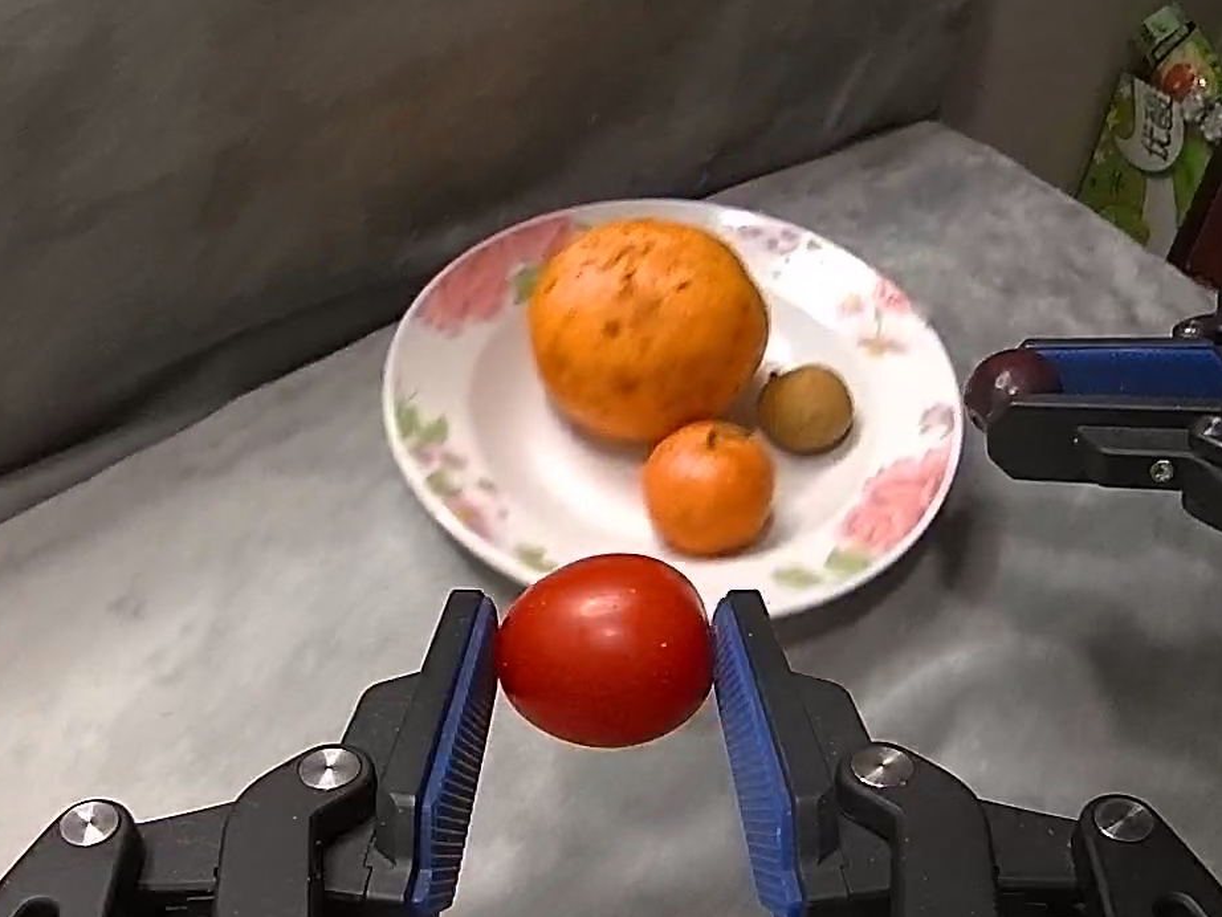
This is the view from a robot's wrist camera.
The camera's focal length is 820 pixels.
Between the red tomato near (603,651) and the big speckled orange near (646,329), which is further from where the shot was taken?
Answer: the big speckled orange
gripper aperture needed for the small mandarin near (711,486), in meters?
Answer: 0.037 m
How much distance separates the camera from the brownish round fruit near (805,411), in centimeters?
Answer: 24.6 cm
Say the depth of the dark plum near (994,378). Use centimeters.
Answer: 16.6 cm
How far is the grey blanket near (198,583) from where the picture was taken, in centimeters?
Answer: 21.9 cm
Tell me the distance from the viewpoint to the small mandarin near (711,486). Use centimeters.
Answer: 21.4 cm
